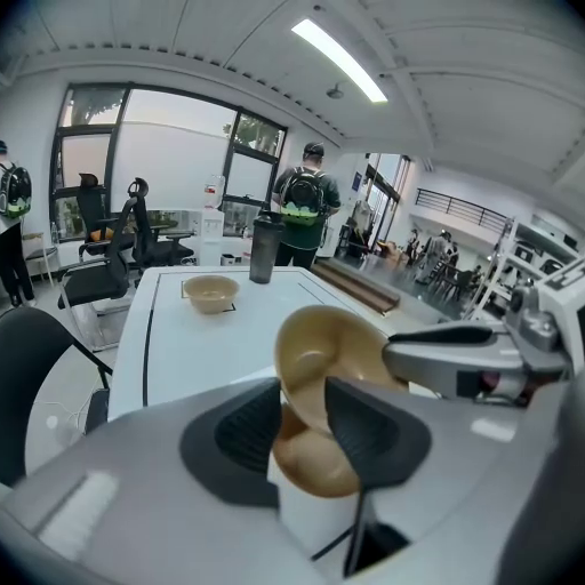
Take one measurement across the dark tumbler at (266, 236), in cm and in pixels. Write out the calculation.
Real span ≈ 20.5 cm
Edge pixels: (263, 282), (269, 211)
Span in the image = √((269 − 263)² + (282 − 211)²) = 71 px
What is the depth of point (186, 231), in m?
2.444
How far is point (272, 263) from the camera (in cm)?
50.8
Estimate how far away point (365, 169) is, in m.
3.739
